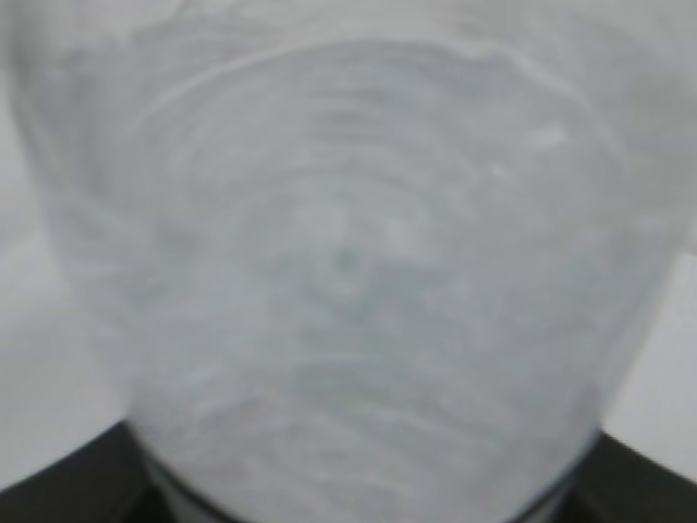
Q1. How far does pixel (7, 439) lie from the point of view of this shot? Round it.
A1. 11 inches

